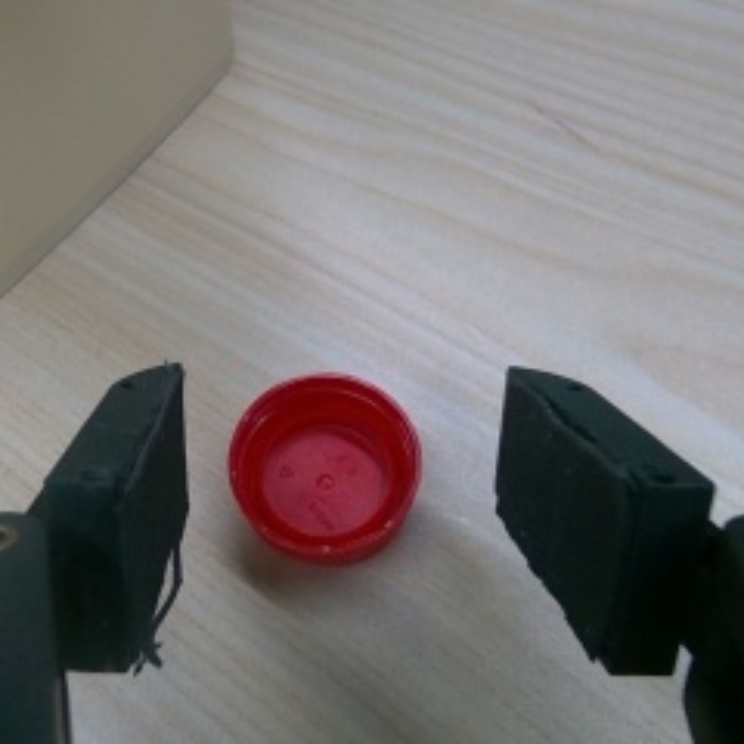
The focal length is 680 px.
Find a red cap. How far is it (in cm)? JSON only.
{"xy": [323, 441], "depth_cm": 12.5}
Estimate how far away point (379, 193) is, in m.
0.161
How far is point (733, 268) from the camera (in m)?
0.144
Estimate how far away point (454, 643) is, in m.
0.110
